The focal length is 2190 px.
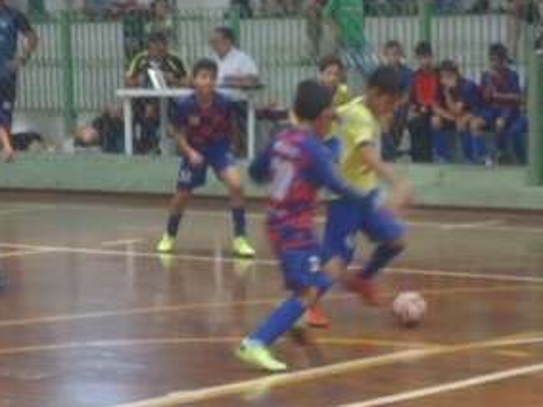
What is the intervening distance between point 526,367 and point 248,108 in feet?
42.7

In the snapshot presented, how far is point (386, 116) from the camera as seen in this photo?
13452 mm

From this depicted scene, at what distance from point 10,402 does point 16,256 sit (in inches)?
300

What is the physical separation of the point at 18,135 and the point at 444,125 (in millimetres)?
6373

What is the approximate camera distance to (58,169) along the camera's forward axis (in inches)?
1039

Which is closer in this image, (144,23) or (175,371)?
(175,371)

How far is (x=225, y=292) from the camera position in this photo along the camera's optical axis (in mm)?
15252

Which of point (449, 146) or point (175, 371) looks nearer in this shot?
point (175, 371)

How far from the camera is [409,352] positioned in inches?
480

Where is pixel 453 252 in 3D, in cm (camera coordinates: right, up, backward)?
(150, -40, -1801)

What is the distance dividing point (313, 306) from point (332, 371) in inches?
64.1

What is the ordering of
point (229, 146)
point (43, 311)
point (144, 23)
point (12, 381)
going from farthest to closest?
1. point (144, 23)
2. point (229, 146)
3. point (43, 311)
4. point (12, 381)

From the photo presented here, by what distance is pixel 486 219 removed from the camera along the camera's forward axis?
70.1 ft

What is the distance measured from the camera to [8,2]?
28815 mm

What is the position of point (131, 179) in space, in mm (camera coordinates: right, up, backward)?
(-1635, 279, -25608)

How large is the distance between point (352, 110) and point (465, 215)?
26.9 ft

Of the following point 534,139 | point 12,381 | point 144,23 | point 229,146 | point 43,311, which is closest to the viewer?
point 12,381

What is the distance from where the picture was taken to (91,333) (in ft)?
43.4

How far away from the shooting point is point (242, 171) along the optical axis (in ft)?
75.6

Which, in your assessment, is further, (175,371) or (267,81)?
(267,81)

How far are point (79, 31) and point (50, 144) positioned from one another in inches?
61.8

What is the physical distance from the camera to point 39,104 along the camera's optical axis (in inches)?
1076

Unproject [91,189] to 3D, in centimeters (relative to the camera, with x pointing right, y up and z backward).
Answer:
(-214, 17, -2603)
